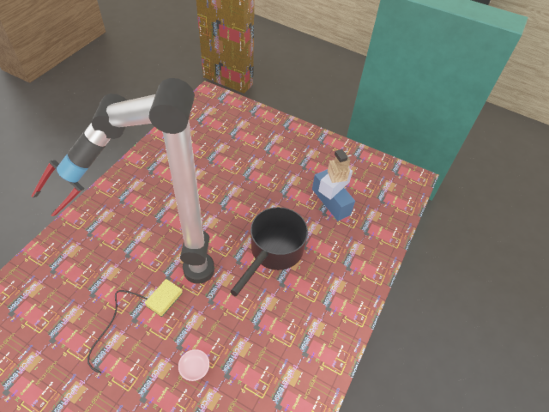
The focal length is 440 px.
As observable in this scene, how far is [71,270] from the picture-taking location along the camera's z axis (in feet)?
4.238

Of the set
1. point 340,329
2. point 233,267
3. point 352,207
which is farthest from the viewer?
point 352,207

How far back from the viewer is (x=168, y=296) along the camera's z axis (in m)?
1.228

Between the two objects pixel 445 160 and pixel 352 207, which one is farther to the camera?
pixel 445 160

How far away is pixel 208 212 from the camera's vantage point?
4.741 feet

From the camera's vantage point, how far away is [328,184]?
4.485 feet

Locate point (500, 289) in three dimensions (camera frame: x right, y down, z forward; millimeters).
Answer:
(1047, 387, 2037)

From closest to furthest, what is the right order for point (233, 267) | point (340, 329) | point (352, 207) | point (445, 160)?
point (340, 329) → point (233, 267) → point (352, 207) → point (445, 160)

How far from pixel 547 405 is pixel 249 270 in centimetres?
140.6

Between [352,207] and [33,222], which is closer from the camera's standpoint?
[352,207]

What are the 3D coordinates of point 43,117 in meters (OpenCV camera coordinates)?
(-1.354, -0.520, 2.577)

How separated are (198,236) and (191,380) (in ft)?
1.185

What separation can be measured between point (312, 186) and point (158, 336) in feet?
2.276

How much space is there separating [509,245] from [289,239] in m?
1.381

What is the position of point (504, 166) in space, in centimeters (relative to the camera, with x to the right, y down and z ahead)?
(132.0, -22.4, 252.1)

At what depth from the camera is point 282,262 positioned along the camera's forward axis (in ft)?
4.230

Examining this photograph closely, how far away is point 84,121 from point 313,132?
1.548 metres

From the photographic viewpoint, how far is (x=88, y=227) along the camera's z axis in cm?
138.7

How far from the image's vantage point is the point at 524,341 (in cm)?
189.1

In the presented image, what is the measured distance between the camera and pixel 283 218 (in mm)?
1391

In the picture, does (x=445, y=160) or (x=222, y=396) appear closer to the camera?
(x=222, y=396)

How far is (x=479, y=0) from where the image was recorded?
2.337 metres

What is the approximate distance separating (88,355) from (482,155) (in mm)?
2318
